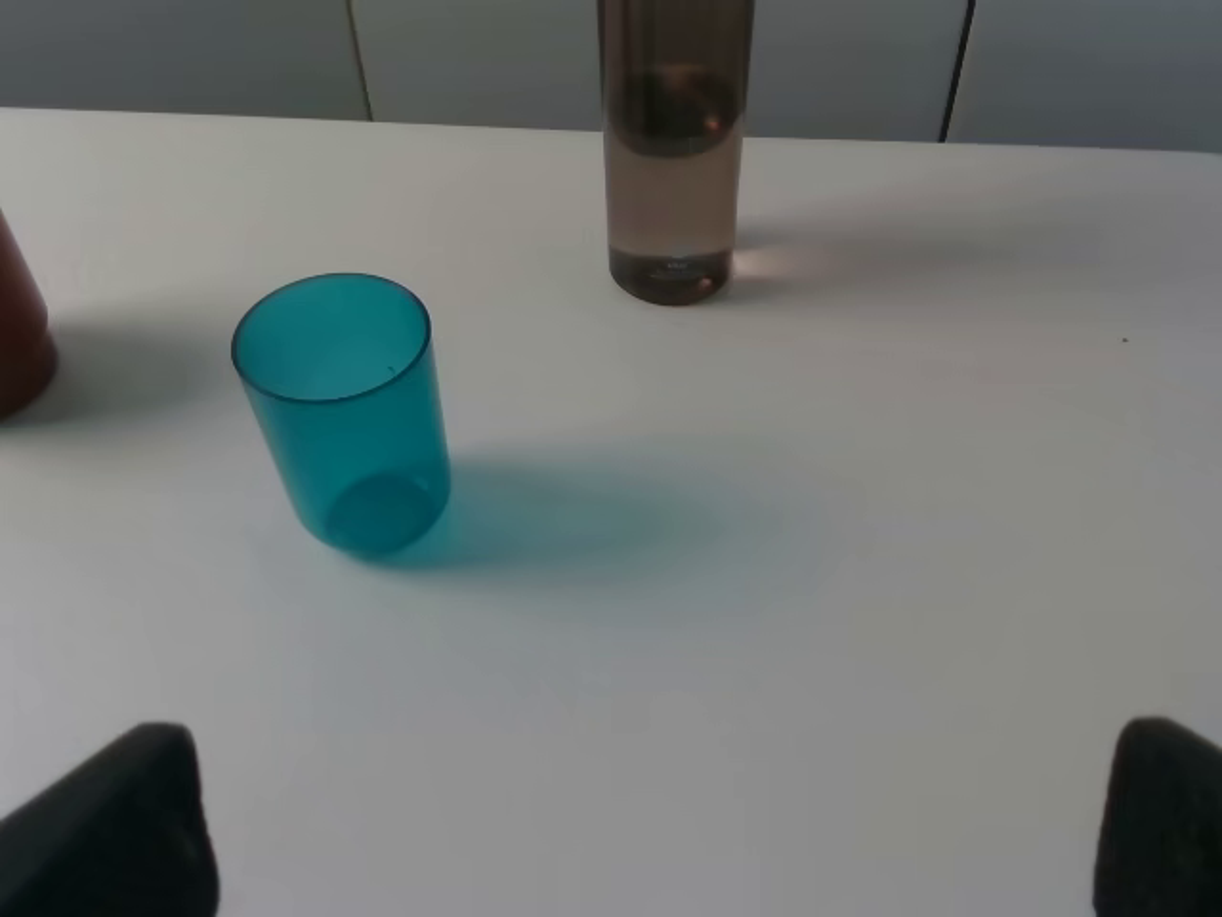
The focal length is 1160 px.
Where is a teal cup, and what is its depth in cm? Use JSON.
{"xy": [348, 411], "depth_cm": 39.6}
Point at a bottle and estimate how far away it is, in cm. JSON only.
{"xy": [673, 144], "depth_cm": 50.9}
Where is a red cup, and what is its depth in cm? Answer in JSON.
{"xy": [20, 316], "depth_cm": 50.5}
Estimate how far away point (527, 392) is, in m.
0.529
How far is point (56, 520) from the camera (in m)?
0.476
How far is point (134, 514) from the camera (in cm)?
47.8
